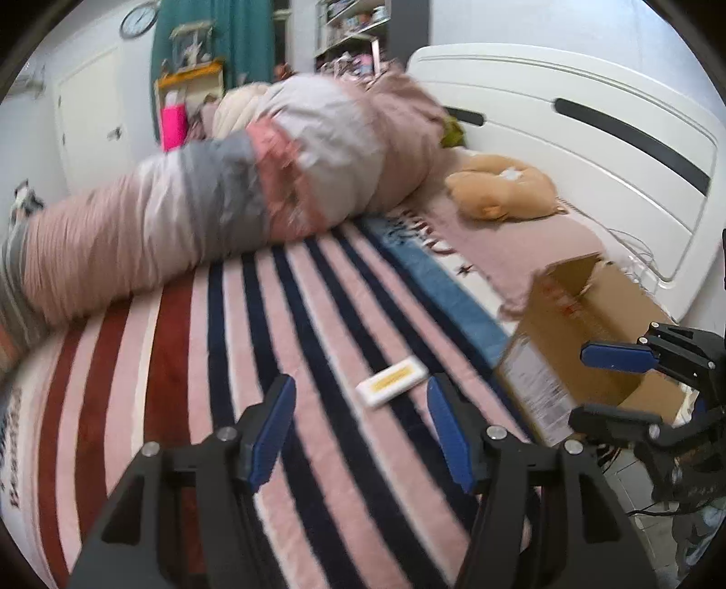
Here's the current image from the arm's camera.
Input: dist the surface at (422, 536) to the surface at (402, 384)?
Output: 179 mm
Input: Looking at this photo, would you say the surface at (422, 536) is nearer to the camera than the surface at (402, 384)?
Output: yes
Input: Given 90 mm, is the surface at (389, 514) nearer the camera than that?
Output: no
Input: what is distance of the surface at (249, 207) to the camera
Output: 471 mm
Input: What's the front-to-back distance from the surface at (537, 321) to the surface at (289, 286), relative to the camera?
Output: 237 mm
Input: Along the viewing direction, how far away is the surface at (352, 378)?
Output: 340 mm
Input: Distance, the surface at (352, 378) to the surface at (249, 207)?
Output: 367 mm
